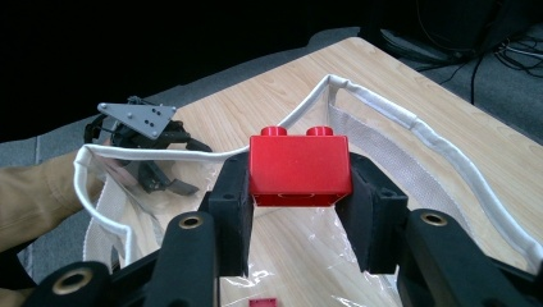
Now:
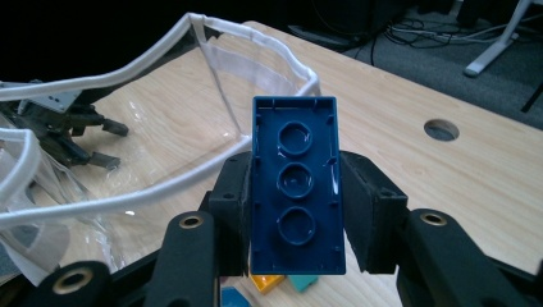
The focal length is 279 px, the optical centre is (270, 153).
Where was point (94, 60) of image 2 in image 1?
[181, 43]
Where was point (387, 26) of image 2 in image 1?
[501, 44]
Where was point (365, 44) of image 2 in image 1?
[467, 62]
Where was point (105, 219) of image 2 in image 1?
hidden
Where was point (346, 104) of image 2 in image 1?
hidden
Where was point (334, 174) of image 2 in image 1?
moved
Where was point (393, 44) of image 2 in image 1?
[505, 67]
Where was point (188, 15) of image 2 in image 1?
[328, 77]
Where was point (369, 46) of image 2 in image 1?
[472, 66]
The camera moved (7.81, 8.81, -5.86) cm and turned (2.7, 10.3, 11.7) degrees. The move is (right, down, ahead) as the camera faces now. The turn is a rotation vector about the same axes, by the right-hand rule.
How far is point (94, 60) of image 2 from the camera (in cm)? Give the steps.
Same point in image 1: (181, 43)
Lens distortion: small
Without the rotation = (181, 43) rotated by (-2.7, -10.3, -11.7) degrees = (103, 76)
Parallax in y = 76 - 60 = 16 px
Pixels from centre = 76 - 153 = -77 px
Depth = (focal length * move down - pixels from centre * move ahead) / parallax = (279 * 8.81 - (-77) * (-5.86)) / 16 = (2457.99 - 451.22) / 16 = 2006.77 / 16 = 125.4 cm
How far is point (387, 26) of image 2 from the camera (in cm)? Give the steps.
Same point in image 1: (501, 44)
Lens distortion: small
Without the rotation = (501, 44) rotated by (-2.7, -10.3, -11.7) degrees = (403, 36)
Parallax in x = 403 - 387 = 16 px
Pixels from centre = 403 - 270 = 133 px
Depth = (focal length * move right - pixels from centre * move ahead) / parallax = (279 * 7.81 - 133 * (-5.86)) / 16 = (2178.99 - (-779.38)) / 16 = 2958.37 / 16 = 184.9 cm
